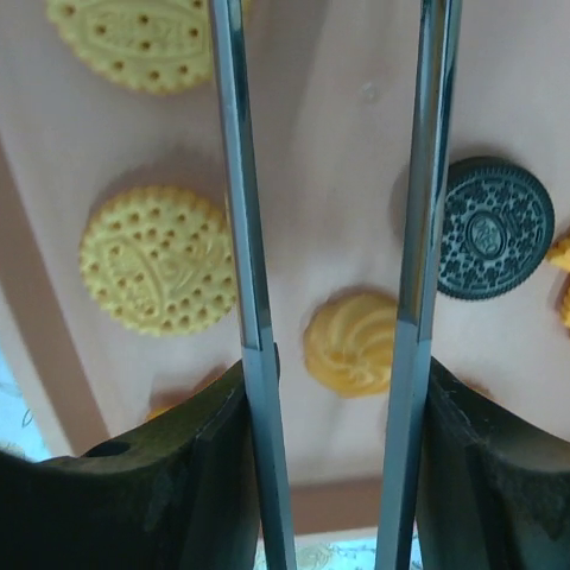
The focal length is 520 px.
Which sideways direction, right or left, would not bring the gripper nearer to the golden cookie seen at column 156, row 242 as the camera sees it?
right
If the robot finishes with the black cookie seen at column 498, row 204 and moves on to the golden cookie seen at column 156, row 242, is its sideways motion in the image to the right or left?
left
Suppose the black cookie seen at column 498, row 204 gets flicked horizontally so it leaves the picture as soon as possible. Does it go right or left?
right
